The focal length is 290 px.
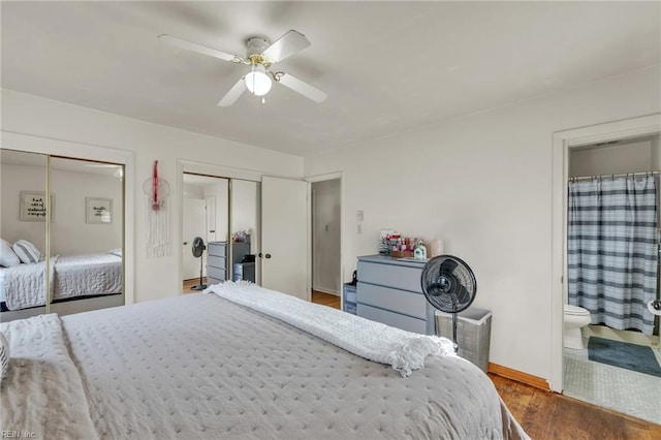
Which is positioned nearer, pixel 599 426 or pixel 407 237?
pixel 599 426

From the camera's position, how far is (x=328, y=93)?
2254 mm

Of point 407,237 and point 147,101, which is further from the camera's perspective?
point 407,237

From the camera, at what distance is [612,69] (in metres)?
1.91

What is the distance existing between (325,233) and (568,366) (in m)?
3.65

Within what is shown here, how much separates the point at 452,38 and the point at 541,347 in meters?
2.32

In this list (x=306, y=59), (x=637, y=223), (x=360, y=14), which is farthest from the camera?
(x=637, y=223)

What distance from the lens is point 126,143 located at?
2.71 m

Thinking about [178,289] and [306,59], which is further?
[178,289]

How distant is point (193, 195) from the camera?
326 cm

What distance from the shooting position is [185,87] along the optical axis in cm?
212

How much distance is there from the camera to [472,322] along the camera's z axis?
2.35 metres

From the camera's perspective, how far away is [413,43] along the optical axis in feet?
5.29

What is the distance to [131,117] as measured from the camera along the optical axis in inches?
106

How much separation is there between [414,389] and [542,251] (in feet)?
6.21

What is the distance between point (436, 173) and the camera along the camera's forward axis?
291 cm

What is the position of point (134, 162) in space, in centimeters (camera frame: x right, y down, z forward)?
(-183, -54, 276)

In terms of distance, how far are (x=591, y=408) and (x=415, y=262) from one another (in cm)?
149

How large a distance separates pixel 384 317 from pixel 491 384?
1.57 m

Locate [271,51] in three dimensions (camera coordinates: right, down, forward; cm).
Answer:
(-28, -79, 138)

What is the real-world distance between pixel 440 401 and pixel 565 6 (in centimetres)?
176

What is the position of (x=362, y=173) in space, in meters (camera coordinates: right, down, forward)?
(0.38, -0.57, 3.55)

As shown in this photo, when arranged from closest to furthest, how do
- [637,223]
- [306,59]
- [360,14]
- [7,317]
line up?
[360,14] < [306,59] < [7,317] < [637,223]
